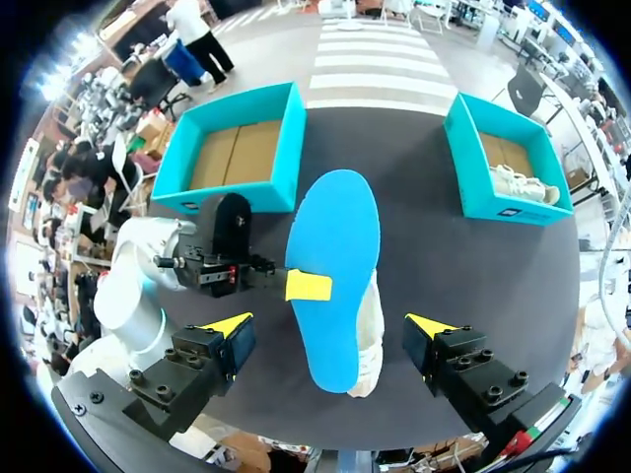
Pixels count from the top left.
Can you estimate how far pixel (242, 378) is from pixel (267, 214)? In mm, please. A rough figure will do. Tell me briefly.
432 mm
Please tell me the depth of pixel (252, 74) as seen from the camera. In mm, please. A rough figure will do. Tell me briefly.
Approximately 1686 mm.
How far does pixel (246, 158) lie from the point of view of this shot? In mm, please. A rough figure will do. Tell me briefly.
512 mm.
Is pixel (174, 205) less than 200 mm away from where the picture was taken? Reply YES or NO.
NO.
Distance from camera to pixel (499, 326): does it exceed 300 mm? Reply YES or NO.
YES.
What depth does the camera see pixel (242, 378) at? In mm, please. A rough figure will do. Tell me briefly.
Close to 417 mm.
Pixel (282, 382) — depth? In mm, please. A rough figure will do. Tell me briefly.
Close to 406 mm.
